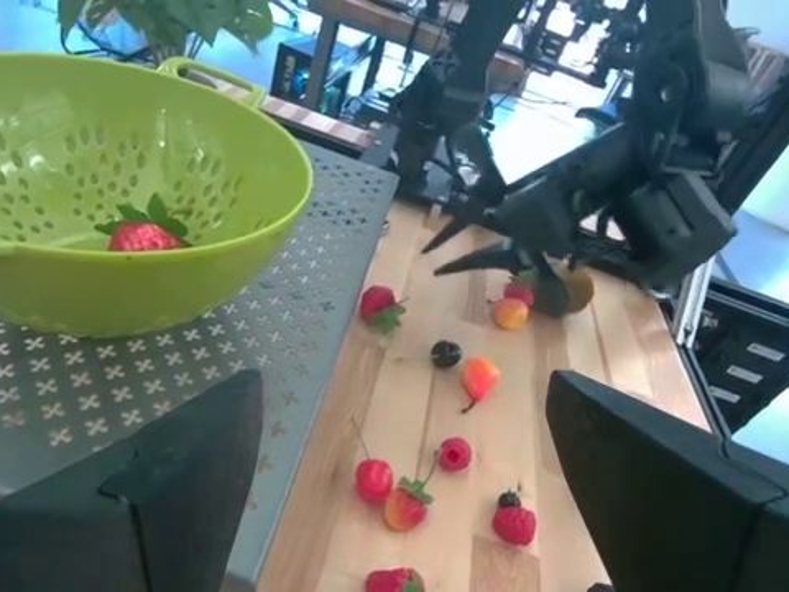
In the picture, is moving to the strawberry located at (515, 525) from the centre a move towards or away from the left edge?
Away from
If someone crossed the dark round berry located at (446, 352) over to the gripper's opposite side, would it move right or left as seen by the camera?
Left
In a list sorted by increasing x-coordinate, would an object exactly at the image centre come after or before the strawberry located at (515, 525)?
Before
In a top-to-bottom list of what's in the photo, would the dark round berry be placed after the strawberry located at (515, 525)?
No
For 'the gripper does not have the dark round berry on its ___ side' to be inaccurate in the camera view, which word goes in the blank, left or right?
Right
